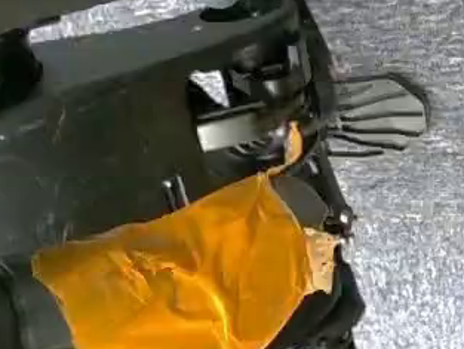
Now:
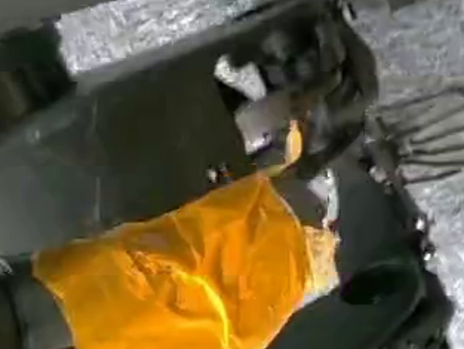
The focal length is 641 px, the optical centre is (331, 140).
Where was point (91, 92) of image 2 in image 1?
[61, 95]
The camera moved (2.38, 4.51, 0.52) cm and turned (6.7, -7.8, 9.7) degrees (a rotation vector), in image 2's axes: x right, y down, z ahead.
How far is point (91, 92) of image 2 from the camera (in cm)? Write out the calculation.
Same point in image 1: (61, 95)
Lens distortion: small
Corrected for the turn = (61, 95) rotated by (-6.7, 7.8, -9.7) degrees = (161, 207)
Shift in y = 207 − 92 = 115 px
Pixels from centre = 207 − 140 = 67 px
Depth = (focal length × move down − pixels from centre × move ahead) / shift = (641 × 4.51 − 67 × 0.52) / 115 = (2890.91 − 34.84) / 115 = 2856.07 / 115 = 24.8 cm
